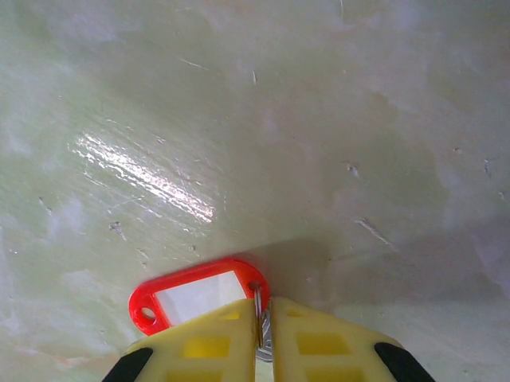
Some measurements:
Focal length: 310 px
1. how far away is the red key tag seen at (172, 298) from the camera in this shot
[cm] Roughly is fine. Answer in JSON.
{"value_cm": 10}
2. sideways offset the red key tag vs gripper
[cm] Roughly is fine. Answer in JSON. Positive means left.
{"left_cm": 3}
